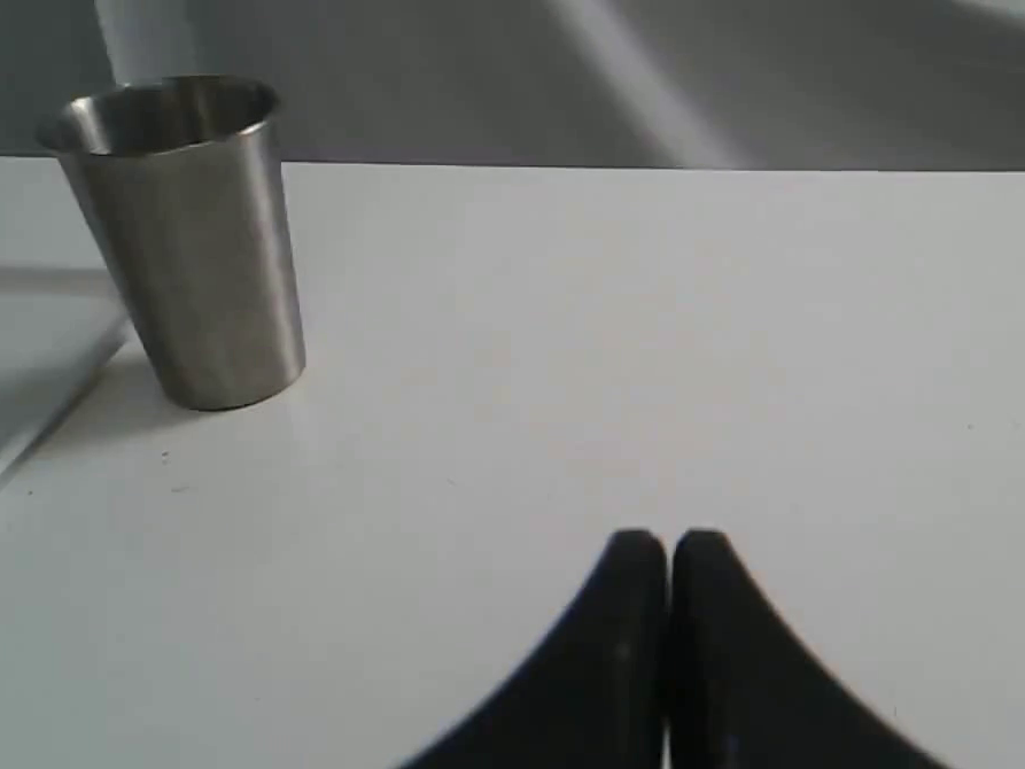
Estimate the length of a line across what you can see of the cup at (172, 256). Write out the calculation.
True span: about 14.0 cm
Endpoints: (154, 83), (188, 407)
Span in the image = sqrt((188 - 154)^2 + (407 - 83)^2) = 326 px
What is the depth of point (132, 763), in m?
0.300
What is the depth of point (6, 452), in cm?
42.0
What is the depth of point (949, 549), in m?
0.386
